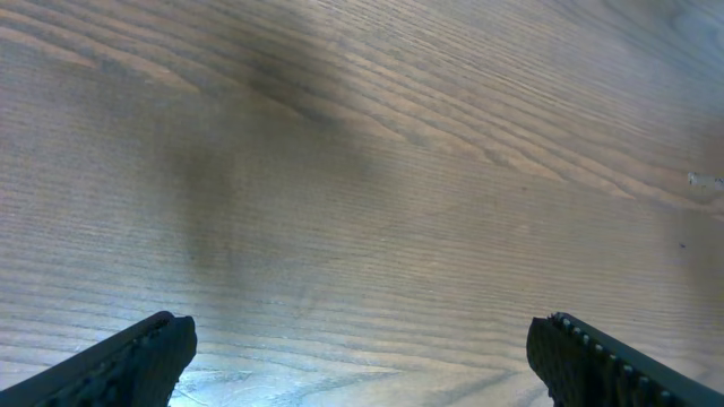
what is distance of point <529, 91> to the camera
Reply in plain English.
From the lens, point <529, 91> is about 370 millimetres away.
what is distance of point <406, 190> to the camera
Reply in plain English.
From the lens, point <406, 190> is about 302 millimetres away.
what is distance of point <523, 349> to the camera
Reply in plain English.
From the lens, point <523, 349> is about 322 millimetres away.
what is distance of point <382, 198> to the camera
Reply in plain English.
From the lens, point <382, 198> is about 293 millimetres away.
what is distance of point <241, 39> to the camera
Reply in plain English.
From the lens, point <241, 39> is about 269 millimetres away.
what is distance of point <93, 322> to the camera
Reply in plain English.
From the lens, point <93, 322> is about 213 millimetres away.
